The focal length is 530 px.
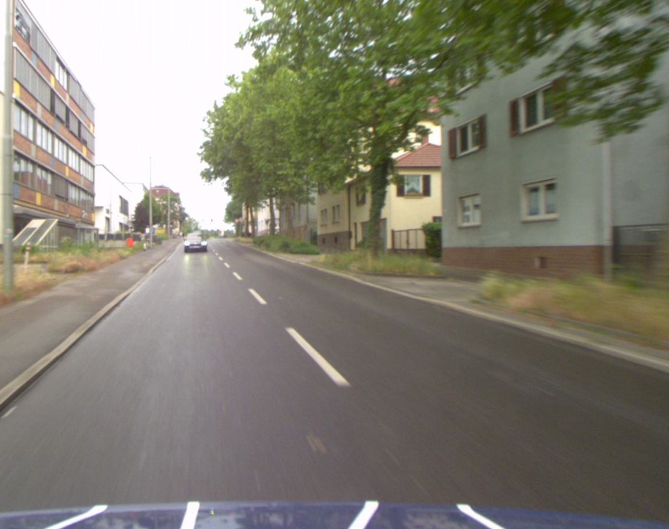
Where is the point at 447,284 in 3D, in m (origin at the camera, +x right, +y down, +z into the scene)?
(3.04, 0.55, 17.37)

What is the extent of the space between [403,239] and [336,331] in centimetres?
2630

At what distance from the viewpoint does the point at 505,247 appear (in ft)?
73.5

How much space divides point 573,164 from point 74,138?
40.6 metres

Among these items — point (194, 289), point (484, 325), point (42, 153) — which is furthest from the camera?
point (42, 153)

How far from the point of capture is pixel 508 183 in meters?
22.1

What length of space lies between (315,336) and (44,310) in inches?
228

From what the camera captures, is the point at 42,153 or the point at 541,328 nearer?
the point at 541,328

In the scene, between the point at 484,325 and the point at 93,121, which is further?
the point at 93,121

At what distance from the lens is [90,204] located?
5071 cm

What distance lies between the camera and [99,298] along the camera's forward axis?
12.1 m

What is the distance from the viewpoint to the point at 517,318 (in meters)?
9.74

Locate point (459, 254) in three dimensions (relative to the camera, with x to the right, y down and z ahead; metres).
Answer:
(5.02, -0.49, 25.85)

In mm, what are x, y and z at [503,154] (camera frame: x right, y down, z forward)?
(5925, -4221, 22313)

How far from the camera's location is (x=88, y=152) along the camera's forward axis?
49829 millimetres

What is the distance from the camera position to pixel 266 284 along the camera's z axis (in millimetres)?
16314

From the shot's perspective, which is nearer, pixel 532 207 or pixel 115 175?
pixel 532 207

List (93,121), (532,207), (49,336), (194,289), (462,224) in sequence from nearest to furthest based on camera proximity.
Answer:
(49,336)
(194,289)
(532,207)
(462,224)
(93,121)

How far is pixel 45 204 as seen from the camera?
3509 cm

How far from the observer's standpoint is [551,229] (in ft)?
65.3

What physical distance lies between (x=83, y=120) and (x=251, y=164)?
68.2 ft

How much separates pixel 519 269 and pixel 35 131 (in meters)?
31.4

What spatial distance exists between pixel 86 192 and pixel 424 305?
4698cm
